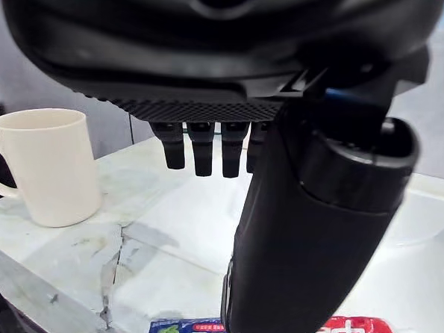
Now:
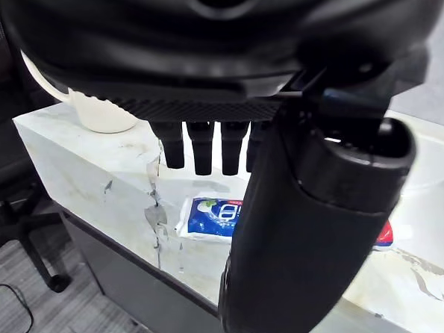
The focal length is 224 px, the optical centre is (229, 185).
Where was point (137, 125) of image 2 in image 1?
[99, 211]
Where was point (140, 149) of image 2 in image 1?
[97, 245]
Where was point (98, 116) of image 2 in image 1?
[49, 212]
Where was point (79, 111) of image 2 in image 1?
[28, 207]
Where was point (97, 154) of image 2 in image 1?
[43, 259]
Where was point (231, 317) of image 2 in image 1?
on the gripper
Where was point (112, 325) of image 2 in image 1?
out of view
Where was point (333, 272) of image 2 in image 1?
on the gripper
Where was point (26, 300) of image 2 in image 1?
out of view
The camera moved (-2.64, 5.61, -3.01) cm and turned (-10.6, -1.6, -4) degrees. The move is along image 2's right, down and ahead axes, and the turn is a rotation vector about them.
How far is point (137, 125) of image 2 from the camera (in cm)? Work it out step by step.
Same point in image 1: (99, 211)
Lens distortion: small
Without the rotation = (99, 211) rotated by (10.6, 1.6, 4) degrees = (107, 161)
Parallax in y = 161 - 125 = 36 px
Pixels from centre = 161 - 185 = -24 px
Depth = (focal length * move down - pixels from centre * move ahead) / parallax = (224 * 5.61 - (-24) * (-3.01)) / 36 = (1256.64 - 72.24) / 36 = 1184.4 / 36 = 32.9 cm
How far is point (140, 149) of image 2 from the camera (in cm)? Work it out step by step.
Same point in image 1: (97, 245)
Lens distortion: small
Without the rotation = (97, 245) rotated by (10.6, 1.6, 4) degrees = (106, 193)
Parallax in y = 193 - 149 = 44 px
Pixels from centre = 193 - 185 = 8 px
Depth = (focal length * move down - pixels from centre * move ahead) / parallax = (224 * 5.61 - 8 * (-3.01)) / 44 = (1256.64 - (-24.08)) / 44 = 1280.72 / 44 = 29.1 cm
